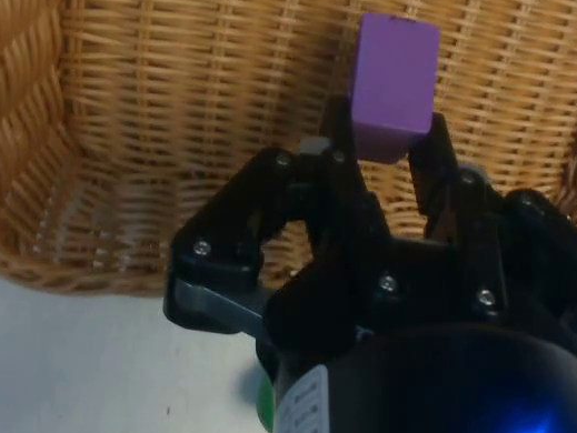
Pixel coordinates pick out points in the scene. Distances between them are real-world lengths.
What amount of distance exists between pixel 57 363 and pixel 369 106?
223 mm

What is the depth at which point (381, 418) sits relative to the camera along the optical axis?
0.11 meters

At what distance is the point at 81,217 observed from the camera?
270 mm

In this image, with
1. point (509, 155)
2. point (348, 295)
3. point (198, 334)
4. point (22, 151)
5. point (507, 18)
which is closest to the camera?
point (348, 295)

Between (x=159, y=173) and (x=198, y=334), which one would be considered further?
(x=198, y=334)

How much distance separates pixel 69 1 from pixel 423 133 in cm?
13.7

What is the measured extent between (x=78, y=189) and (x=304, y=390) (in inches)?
7.17

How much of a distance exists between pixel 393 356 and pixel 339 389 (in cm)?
1.1

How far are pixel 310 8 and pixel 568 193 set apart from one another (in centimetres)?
15.7

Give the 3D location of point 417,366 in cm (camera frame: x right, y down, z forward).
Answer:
(2.2, 2.5, 11.4)

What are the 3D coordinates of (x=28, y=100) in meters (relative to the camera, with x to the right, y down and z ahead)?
(-0.093, -0.041, 0.244)

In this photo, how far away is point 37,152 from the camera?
257mm

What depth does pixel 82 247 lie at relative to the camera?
0.26 metres

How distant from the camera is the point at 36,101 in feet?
0.82

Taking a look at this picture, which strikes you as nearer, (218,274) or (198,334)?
(218,274)

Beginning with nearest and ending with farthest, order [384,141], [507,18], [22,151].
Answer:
[384,141] → [22,151] → [507,18]

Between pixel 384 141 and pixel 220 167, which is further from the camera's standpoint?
pixel 220 167

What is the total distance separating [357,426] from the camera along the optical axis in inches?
4.25

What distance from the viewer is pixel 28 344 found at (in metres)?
0.34

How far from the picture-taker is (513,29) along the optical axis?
0.29m

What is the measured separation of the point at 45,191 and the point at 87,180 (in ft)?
0.07

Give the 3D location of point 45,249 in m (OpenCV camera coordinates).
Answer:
(-0.091, 0.012, 0.254)

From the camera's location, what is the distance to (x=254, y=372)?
37.2 centimetres
